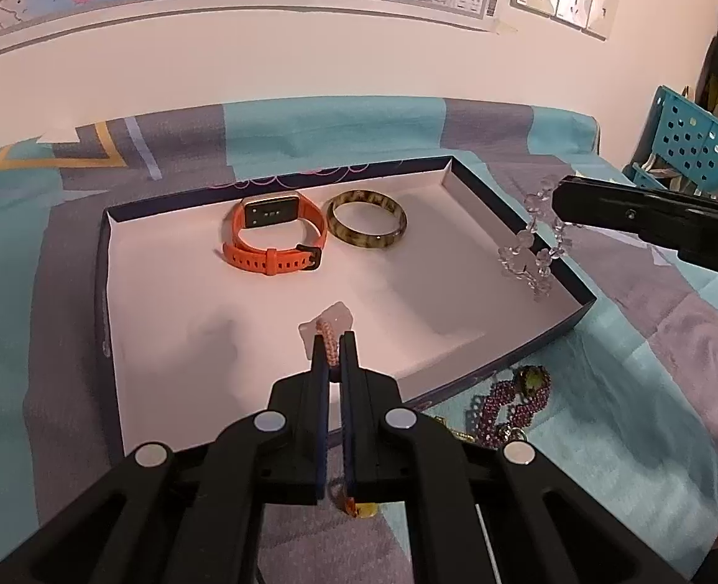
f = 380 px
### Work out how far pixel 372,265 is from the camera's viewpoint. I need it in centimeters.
around 26.3 centimeters

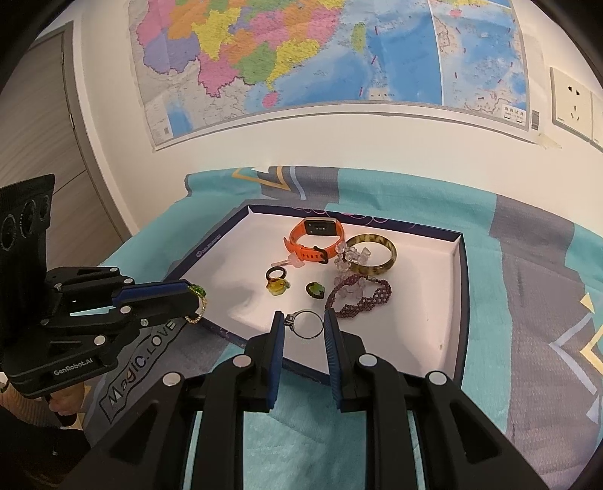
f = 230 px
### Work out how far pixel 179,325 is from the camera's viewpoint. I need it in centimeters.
around 22.3 centimeters

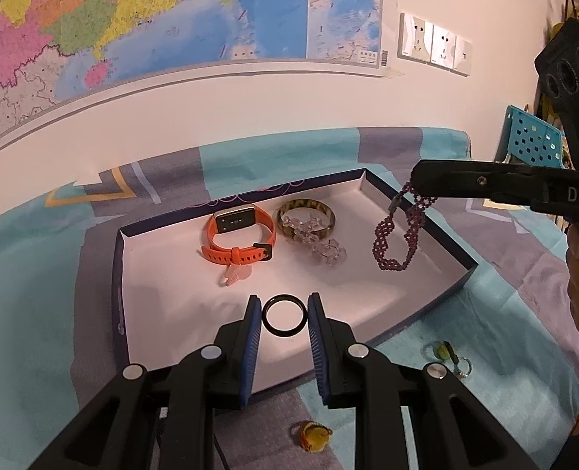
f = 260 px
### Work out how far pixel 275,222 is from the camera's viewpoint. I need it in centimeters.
around 27.5 centimeters

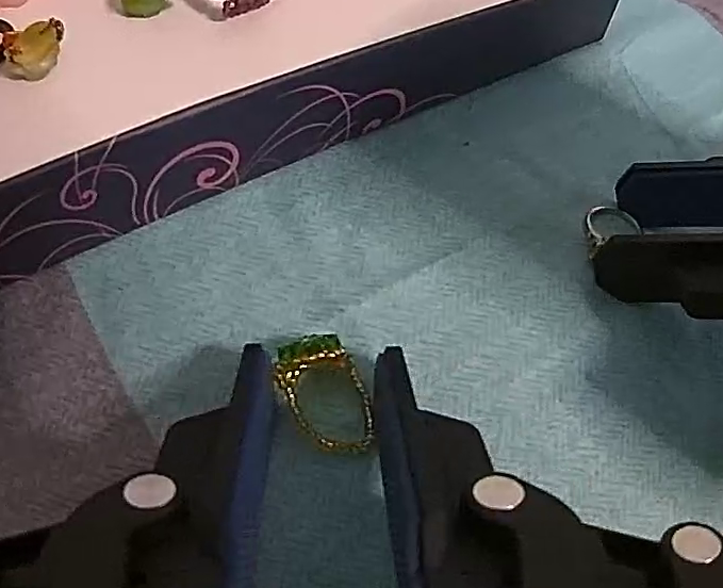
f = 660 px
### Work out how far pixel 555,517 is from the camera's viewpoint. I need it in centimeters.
around 7.6 centimeters

